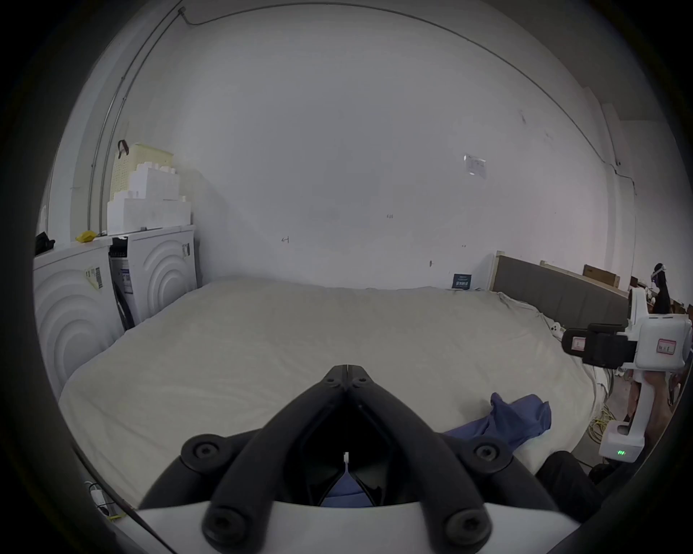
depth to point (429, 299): 43.5 inches
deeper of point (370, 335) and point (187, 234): point (187, 234)
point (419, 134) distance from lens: 44.0 inches
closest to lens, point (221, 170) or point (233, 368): point (233, 368)
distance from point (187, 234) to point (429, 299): 57.5 inches
